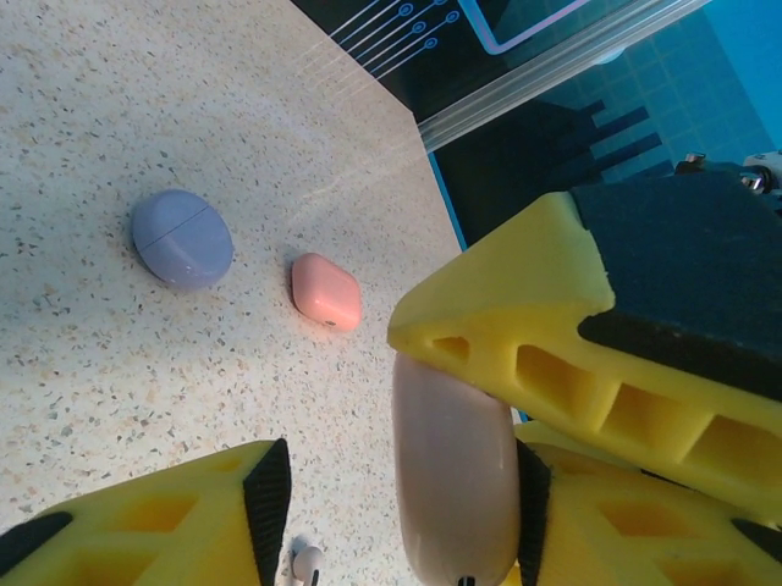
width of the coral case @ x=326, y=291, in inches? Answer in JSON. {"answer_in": 2.2}
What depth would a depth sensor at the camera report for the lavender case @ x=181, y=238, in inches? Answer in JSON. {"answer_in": 8.5}
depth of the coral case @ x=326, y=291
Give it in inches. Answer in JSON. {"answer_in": 11.9}
